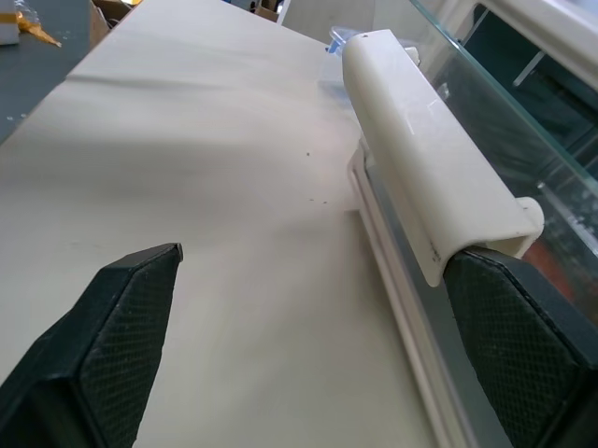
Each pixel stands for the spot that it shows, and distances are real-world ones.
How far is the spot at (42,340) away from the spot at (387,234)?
roughly 0.225 m
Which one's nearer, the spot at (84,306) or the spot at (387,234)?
The spot at (84,306) is closer.
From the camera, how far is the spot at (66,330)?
That's 0.060 m.
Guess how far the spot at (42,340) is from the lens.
Approximately 0.060 m.
